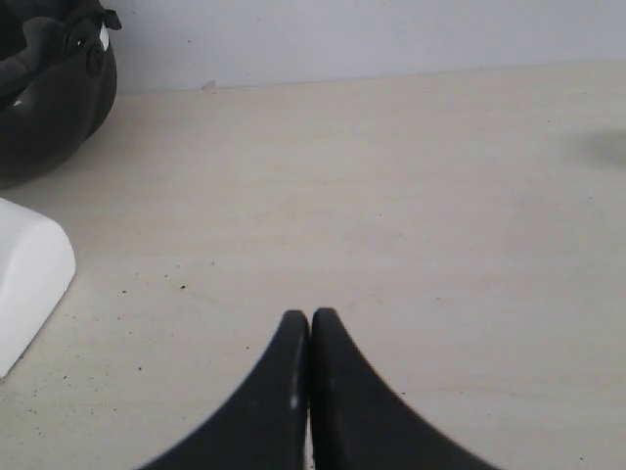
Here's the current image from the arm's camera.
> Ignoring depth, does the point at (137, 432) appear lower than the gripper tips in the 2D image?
Yes
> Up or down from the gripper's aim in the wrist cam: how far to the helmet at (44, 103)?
Up: 14 mm
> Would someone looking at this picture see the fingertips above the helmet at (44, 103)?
No
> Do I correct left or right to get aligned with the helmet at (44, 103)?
Left
